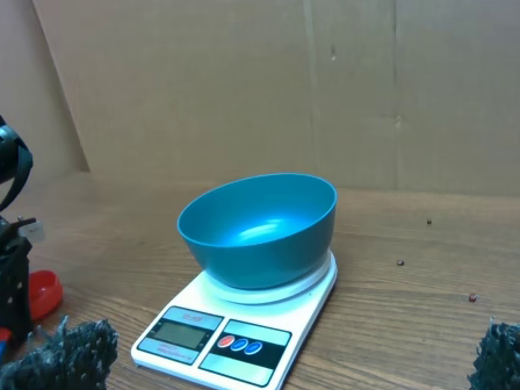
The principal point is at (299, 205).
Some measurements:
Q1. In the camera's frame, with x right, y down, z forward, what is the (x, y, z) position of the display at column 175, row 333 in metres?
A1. (-0.119, 0.124, 0.360)

